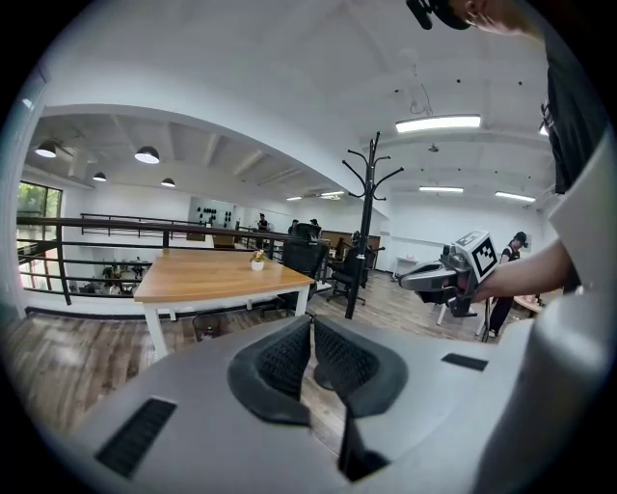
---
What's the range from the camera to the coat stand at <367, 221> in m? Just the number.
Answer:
0.82
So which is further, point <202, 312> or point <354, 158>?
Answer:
point <354, 158>
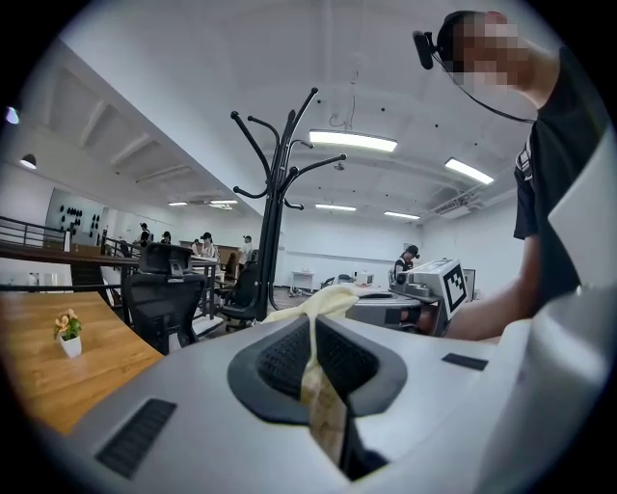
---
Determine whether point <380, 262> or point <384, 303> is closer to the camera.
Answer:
point <384, 303>
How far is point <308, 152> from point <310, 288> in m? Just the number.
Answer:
4.09
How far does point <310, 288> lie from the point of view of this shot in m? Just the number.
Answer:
4.94
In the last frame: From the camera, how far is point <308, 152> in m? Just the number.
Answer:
2.78
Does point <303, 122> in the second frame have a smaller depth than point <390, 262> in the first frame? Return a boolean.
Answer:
True
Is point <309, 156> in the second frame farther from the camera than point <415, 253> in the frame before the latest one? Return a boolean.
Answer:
False
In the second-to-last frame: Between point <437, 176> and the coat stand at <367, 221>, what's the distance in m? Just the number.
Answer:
4.50
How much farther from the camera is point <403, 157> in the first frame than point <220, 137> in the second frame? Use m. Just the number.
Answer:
1.35
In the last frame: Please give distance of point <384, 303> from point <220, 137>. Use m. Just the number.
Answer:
2.59
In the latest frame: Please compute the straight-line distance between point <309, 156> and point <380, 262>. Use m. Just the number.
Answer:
4.12
